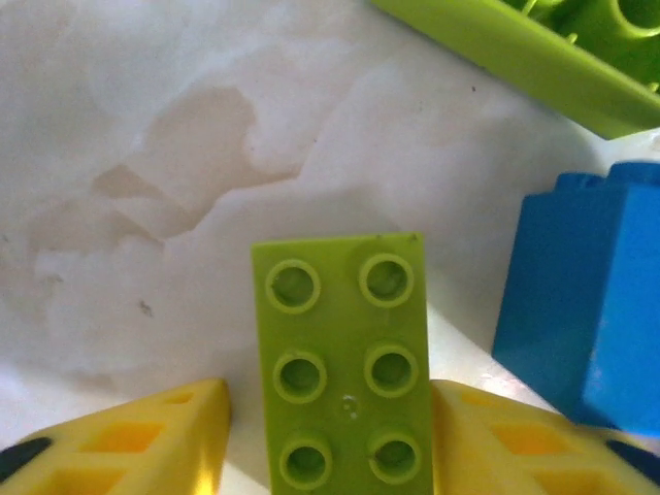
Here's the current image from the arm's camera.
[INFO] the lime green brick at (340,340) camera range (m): 0.074
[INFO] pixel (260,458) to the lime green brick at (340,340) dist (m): 0.044
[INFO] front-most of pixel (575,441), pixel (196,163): pixel (575,441)
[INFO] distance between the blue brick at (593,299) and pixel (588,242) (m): 0.010
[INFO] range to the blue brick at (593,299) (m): 0.064
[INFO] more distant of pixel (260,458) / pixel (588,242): pixel (260,458)
